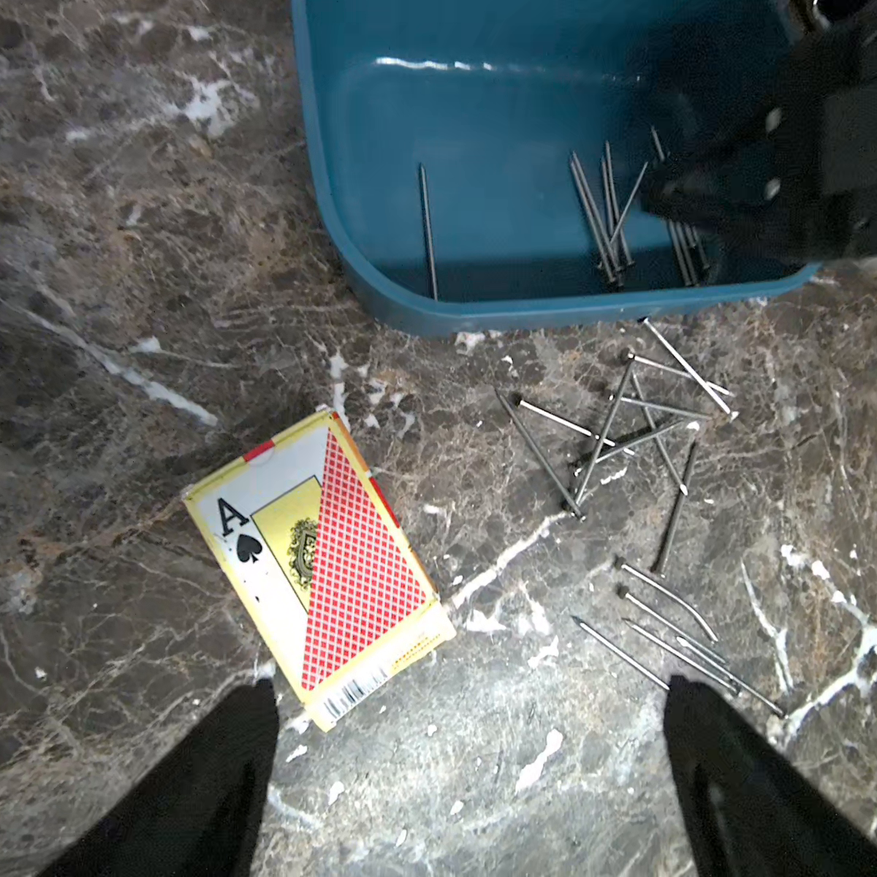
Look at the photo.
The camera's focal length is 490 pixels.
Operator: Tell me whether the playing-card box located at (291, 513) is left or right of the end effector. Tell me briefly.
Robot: The playing-card box located at (291, 513) lies to the gripper's left.
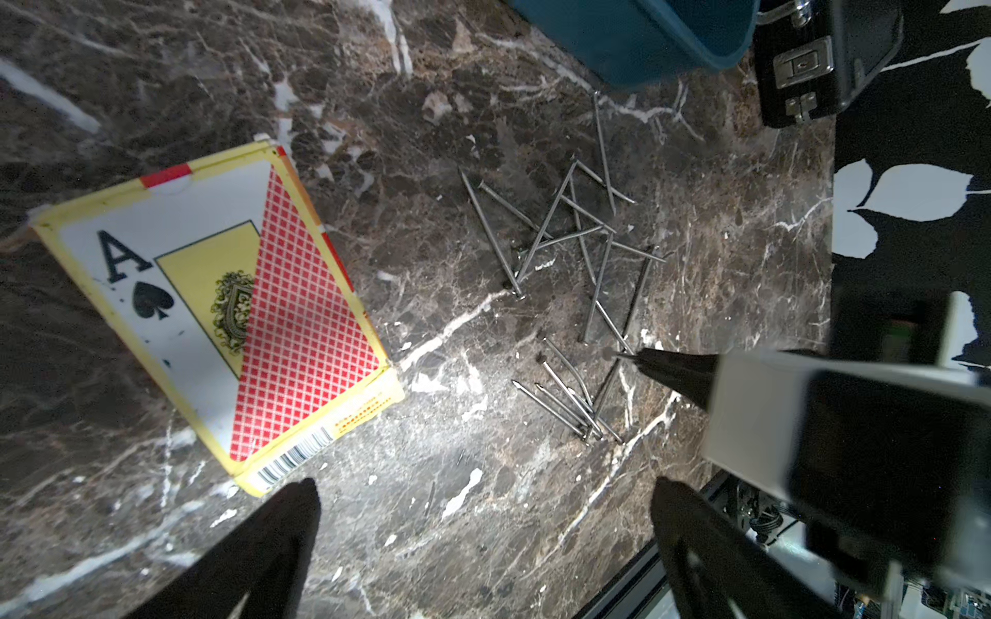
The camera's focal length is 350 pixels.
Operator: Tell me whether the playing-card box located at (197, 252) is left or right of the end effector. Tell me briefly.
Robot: The playing-card box located at (197, 252) lies to the gripper's left.
